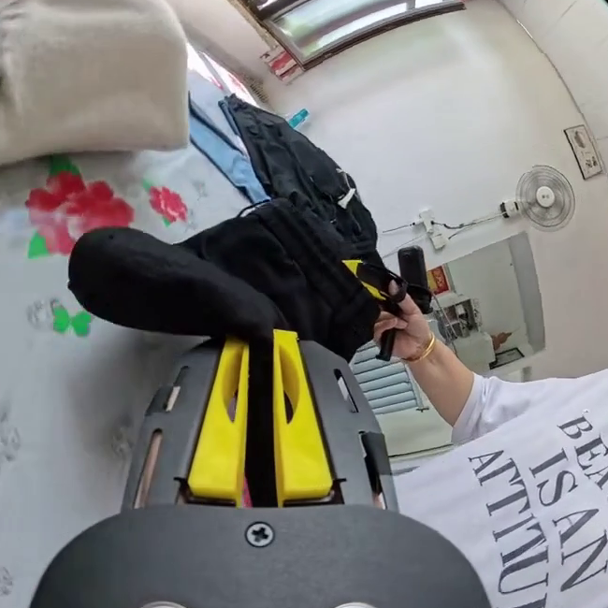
I wonder if the spot at (429, 252) is further away from the camera than the spot at (194, 454). Reply YES or NO.
Answer:
YES
I wonder if the spot at (337, 405) is further away from the camera than the spot at (42, 210). Reply YES or NO.
Answer:
NO
I wonder if the spot at (456, 228) is further away from the camera than the spot at (51, 218). Reply YES or NO.
Answer:
YES
Guess how far the spot at (393, 224) is from the lens. (in inches)
Answer:
About 76.5 in
